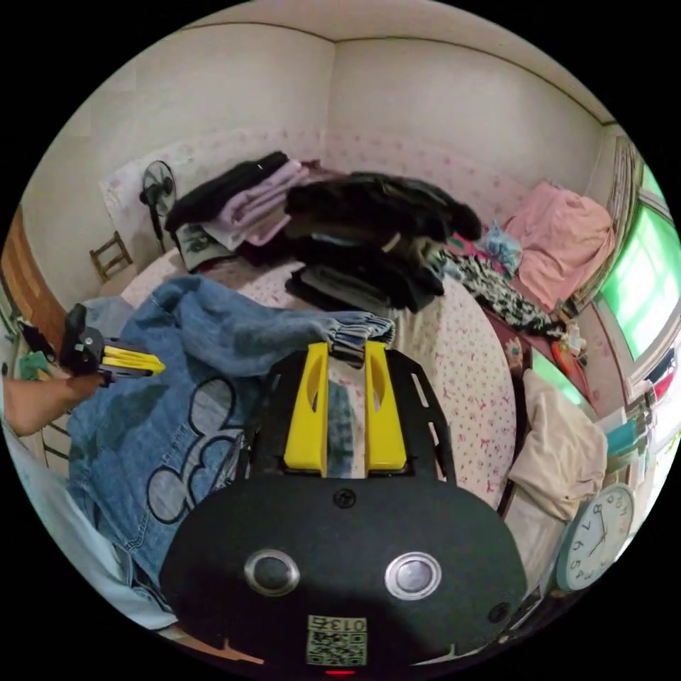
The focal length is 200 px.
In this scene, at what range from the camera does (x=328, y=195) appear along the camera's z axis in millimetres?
256

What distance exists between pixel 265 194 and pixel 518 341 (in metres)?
1.068

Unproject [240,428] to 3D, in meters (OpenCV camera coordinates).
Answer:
(-0.176, 0.142, 0.299)

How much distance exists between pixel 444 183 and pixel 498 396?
2.590 m

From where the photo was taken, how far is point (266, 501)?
43 millimetres

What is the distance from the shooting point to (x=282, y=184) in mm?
449

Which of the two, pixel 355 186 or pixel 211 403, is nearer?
pixel 355 186

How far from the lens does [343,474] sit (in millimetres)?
273

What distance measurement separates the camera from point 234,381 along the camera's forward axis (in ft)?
1.145

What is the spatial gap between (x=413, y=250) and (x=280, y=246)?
0.421 m

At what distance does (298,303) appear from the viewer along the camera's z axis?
50.0cm

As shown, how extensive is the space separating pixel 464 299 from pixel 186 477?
888 mm

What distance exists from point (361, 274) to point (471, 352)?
36.2 centimetres

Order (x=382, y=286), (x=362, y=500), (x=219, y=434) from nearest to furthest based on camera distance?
(x=362, y=500)
(x=219, y=434)
(x=382, y=286)

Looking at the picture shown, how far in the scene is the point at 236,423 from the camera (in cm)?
30.8

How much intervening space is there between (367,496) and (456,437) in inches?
15.78

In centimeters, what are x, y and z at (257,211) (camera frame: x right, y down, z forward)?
(-22.5, -35.5, 42.8)

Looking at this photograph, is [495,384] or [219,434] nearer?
[219,434]

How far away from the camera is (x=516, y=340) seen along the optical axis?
651 mm

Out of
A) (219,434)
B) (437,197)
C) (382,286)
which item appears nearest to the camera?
(437,197)

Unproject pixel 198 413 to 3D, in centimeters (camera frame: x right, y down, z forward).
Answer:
(-27.3, 12.7, 30.5)

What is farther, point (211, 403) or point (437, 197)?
point (211, 403)

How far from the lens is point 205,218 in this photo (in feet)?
1.215
